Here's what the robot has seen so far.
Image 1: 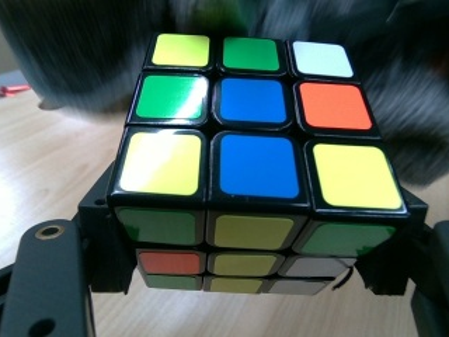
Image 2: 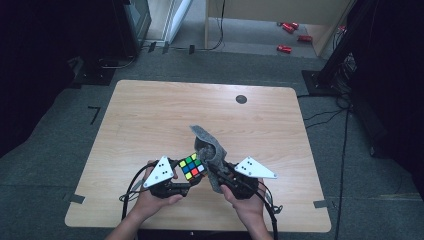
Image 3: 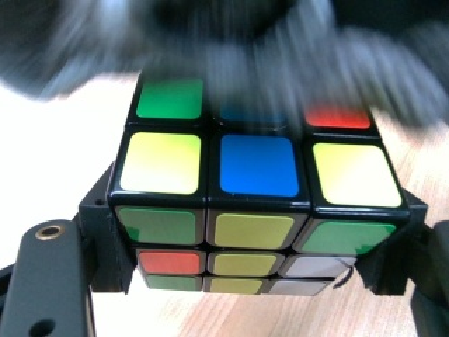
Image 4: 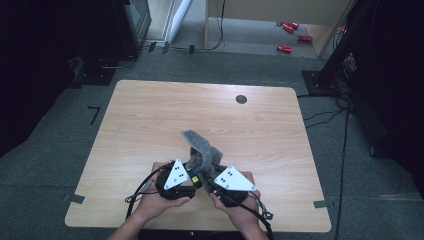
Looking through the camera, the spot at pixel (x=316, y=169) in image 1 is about 0.073 m away.
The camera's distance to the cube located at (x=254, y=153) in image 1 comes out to 0.075 m.
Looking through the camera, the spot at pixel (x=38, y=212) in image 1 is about 0.254 m away.
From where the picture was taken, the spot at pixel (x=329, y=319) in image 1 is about 0.199 m away.
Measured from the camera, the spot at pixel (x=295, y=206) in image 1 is 0.068 m away.
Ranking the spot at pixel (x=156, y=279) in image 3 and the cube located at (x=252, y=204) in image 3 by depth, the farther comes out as the spot at pixel (x=156, y=279) in image 3.
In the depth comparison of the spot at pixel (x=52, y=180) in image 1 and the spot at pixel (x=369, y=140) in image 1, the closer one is the spot at pixel (x=369, y=140) in image 1.
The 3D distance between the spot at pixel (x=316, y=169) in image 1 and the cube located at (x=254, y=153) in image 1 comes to 0.015 m.
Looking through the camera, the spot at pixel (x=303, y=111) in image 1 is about 0.082 m away.
